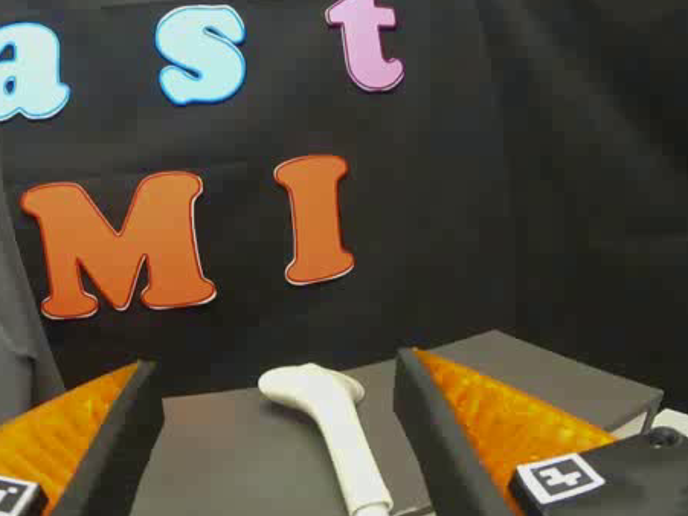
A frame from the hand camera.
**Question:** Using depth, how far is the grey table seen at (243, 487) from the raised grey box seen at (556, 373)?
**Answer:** 14.9 inches

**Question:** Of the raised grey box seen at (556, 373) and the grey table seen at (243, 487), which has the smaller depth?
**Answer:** the grey table

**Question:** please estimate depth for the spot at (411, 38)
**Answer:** 49.2 inches

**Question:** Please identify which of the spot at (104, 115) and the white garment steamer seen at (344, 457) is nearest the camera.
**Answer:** the white garment steamer seen at (344, 457)

